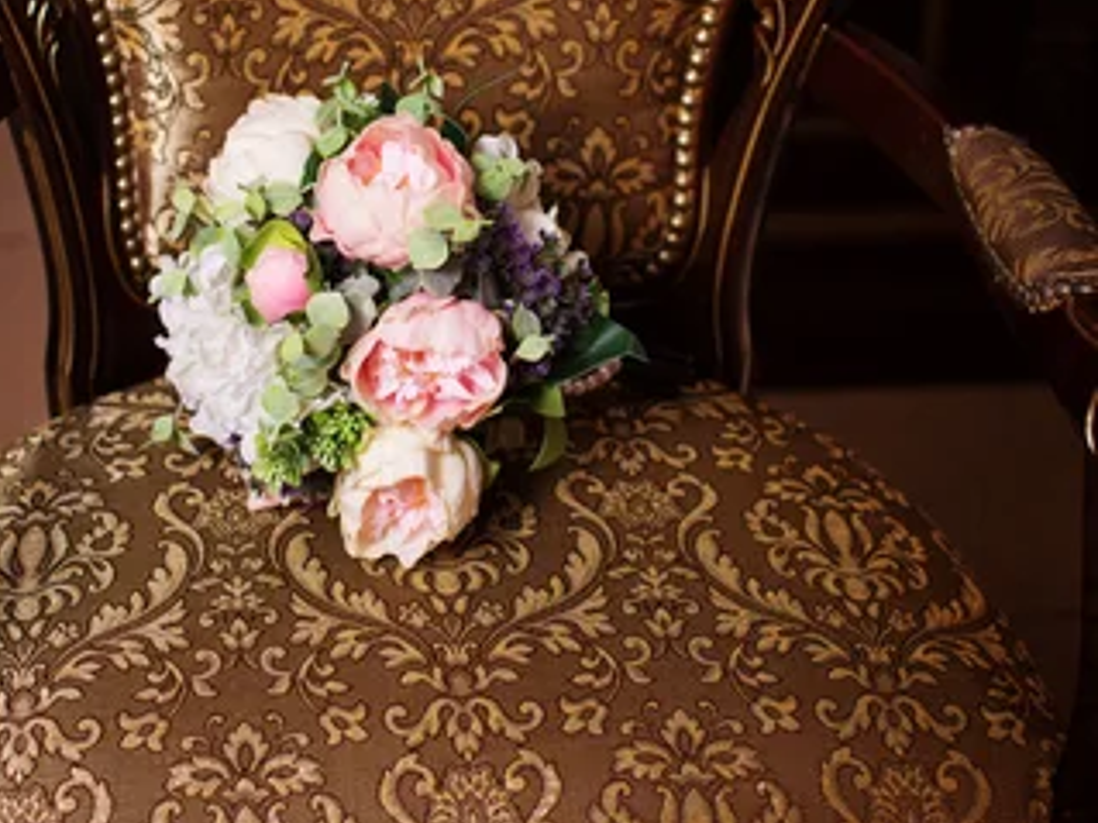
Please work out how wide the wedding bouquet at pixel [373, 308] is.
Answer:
Looks like 21 cm.
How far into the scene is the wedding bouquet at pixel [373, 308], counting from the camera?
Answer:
It's about 176 cm away.
